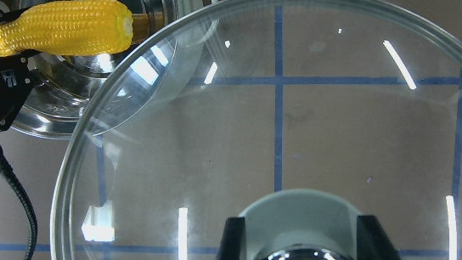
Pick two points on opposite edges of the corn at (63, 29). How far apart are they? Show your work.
Real size ≈ 4.8 cm
Opposite edges: (62, 0), (65, 54)
Size in pixels = sqrt((65 - 62)^2 + (54 - 0)^2) = 54 px
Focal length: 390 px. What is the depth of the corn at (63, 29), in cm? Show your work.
Depth = focal length * real size / size in pixels = 390 * 4.8 / 54 = 34.7 cm
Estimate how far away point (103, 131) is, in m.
0.209
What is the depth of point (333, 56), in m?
0.497
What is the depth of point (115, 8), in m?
0.356
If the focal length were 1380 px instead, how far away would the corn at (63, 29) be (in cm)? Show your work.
Depth = focal length * real size / size in pixels = 1380 * 4.8 / 54 = 122.7 cm
